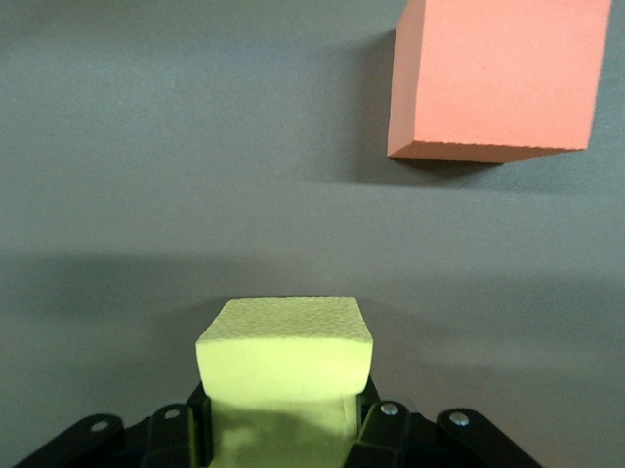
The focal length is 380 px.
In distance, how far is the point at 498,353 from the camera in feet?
0.644

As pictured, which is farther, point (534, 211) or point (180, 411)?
point (534, 211)

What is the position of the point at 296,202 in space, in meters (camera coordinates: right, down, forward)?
(-0.009, -0.017, 0.192)

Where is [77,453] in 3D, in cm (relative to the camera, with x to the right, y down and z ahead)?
(-6.0, 5.5, 9.4)

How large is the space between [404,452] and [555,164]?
0.522ft

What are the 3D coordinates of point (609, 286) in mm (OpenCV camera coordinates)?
(151, 26, 191)

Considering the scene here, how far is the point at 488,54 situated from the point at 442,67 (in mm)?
16

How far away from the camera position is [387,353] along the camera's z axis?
198 mm

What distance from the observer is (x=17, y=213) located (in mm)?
198

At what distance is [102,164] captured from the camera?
7.62 inches

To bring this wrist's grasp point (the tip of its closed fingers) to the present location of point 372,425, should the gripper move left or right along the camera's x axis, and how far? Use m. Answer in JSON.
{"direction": "right", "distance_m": 0.027}

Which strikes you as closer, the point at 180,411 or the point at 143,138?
the point at 180,411

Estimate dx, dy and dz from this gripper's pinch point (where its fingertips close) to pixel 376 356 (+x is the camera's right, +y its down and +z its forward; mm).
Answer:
(43, 4, 35)

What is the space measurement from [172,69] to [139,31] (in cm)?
2.5

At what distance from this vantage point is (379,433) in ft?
0.333

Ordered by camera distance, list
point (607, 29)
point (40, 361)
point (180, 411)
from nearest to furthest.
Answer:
point (180, 411) → point (607, 29) → point (40, 361)

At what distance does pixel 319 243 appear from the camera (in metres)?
0.194

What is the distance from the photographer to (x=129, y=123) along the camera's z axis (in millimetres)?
191

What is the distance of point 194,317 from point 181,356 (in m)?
0.023

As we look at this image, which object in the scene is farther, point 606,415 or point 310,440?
point 606,415

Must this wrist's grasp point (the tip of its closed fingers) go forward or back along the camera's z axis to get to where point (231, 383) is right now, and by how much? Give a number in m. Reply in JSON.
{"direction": "back", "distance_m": 0.044}

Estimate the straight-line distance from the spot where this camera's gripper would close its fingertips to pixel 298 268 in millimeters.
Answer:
53

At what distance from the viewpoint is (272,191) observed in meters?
0.192

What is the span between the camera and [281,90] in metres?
0.187

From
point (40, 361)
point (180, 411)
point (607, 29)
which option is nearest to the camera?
point (180, 411)

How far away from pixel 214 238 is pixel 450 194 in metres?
0.122

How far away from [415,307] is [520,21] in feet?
0.429
